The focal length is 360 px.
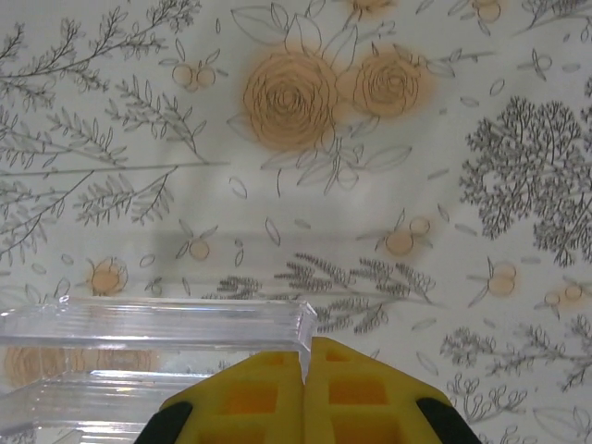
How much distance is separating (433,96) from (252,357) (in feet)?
0.418

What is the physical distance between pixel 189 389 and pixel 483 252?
0.135 m

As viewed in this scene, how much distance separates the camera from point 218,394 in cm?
6.7

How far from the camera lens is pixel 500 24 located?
5.73 inches

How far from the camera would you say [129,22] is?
15.6 centimetres

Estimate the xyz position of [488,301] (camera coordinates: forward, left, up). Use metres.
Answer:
(0.158, -0.084, -0.035)

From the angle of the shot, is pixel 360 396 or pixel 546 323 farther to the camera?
pixel 546 323

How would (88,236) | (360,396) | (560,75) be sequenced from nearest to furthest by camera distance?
(360,396) → (560,75) → (88,236)

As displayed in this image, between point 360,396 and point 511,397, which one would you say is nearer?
point 360,396

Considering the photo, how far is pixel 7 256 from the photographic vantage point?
17.2 cm

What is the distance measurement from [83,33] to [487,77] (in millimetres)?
176

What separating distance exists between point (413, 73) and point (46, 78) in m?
0.163

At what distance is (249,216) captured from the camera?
6.37 inches

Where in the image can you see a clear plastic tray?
[148,324]

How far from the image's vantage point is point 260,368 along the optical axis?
0.247 ft

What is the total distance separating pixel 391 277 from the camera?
160 millimetres

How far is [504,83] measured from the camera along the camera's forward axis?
0.485ft

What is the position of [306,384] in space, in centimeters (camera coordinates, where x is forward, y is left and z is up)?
(7.0, -0.2, -3.2)
